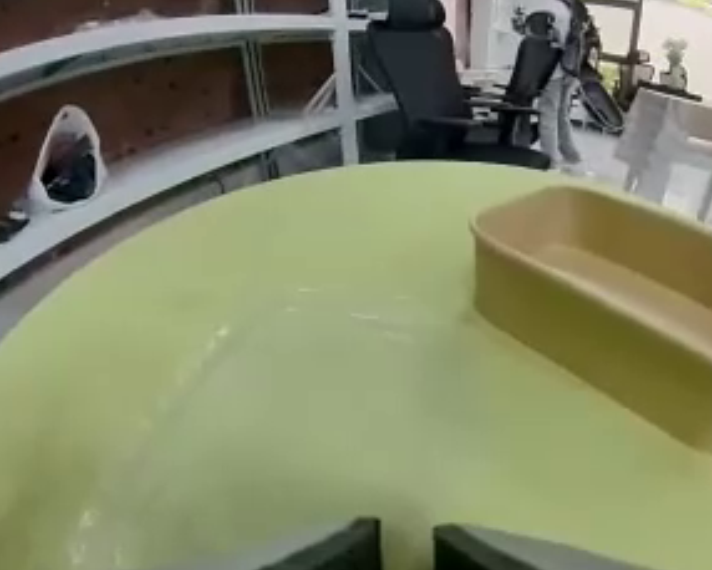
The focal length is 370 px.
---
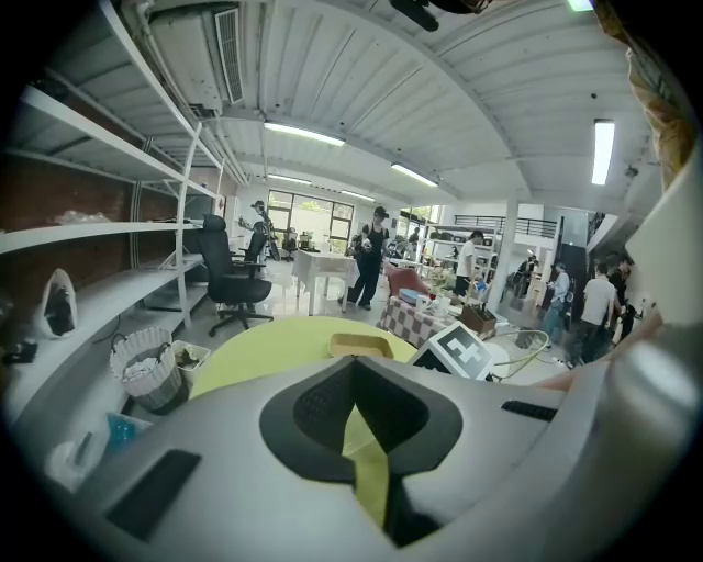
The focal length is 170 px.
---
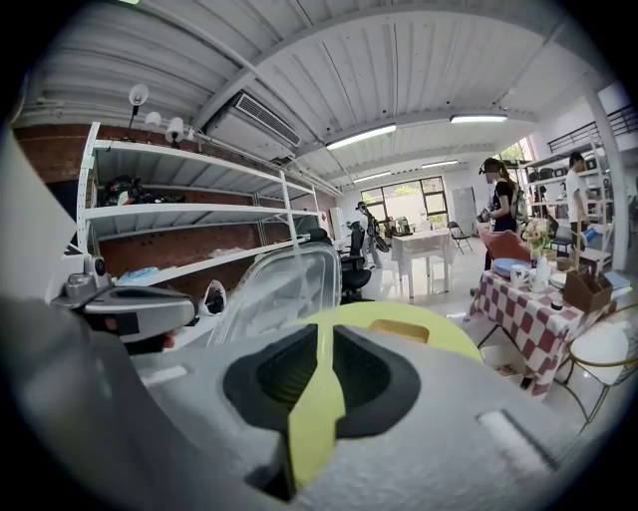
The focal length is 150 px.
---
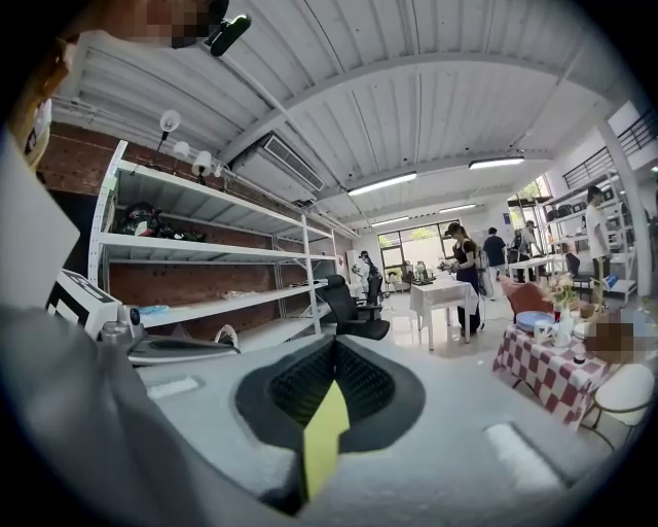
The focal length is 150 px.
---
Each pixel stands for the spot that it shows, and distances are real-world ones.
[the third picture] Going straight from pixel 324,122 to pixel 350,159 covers 196 cm.
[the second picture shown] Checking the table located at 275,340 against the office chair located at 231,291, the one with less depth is the table.
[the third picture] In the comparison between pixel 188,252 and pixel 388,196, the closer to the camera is pixel 188,252.
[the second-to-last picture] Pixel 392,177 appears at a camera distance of 502 cm.
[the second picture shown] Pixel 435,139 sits 215 cm from the camera.
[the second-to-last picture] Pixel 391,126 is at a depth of 190 cm.
